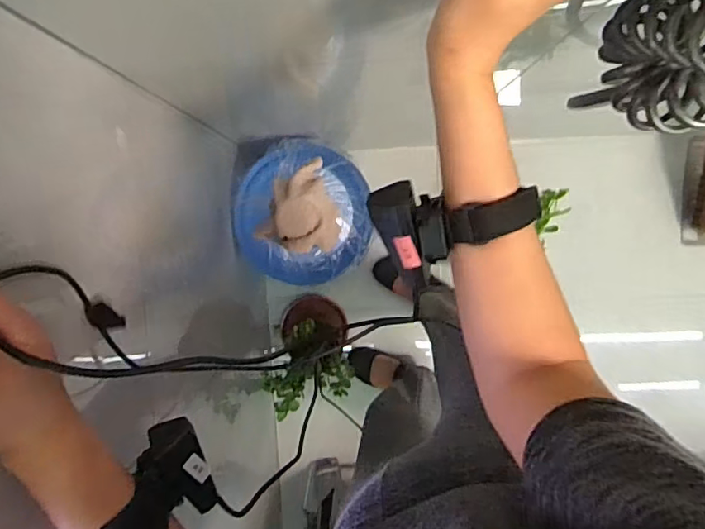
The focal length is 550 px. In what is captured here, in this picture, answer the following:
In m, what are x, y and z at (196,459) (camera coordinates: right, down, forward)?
(-0.110, 0.137, 0.381)

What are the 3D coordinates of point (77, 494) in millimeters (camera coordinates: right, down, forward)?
(-168, 140, 327)

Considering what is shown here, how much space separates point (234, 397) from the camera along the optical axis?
116.8 cm

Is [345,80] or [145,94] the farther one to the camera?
[345,80]

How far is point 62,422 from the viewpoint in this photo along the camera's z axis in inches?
12.56

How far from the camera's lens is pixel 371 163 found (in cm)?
122.3

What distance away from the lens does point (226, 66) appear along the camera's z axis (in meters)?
0.759

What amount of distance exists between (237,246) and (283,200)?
0.631ft

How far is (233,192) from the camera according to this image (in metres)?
0.996

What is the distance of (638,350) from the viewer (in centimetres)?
162.8

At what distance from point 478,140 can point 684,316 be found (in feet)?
4.439

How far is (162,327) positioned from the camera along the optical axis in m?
0.934

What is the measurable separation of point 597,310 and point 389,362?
612mm

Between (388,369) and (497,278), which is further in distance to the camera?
(388,369)

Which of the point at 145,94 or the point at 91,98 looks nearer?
the point at 91,98

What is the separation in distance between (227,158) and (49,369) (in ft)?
2.289

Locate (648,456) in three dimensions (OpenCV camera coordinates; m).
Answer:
(0.140, 0.091, 0.266)

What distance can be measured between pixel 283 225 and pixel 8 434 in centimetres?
59.8

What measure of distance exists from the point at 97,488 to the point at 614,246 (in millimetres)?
1380

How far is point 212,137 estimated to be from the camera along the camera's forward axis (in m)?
0.902

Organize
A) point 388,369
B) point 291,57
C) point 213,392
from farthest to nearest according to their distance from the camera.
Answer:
point 388,369, point 213,392, point 291,57

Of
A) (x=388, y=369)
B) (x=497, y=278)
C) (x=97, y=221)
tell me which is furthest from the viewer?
(x=388, y=369)

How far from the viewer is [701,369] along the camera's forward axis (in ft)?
5.010
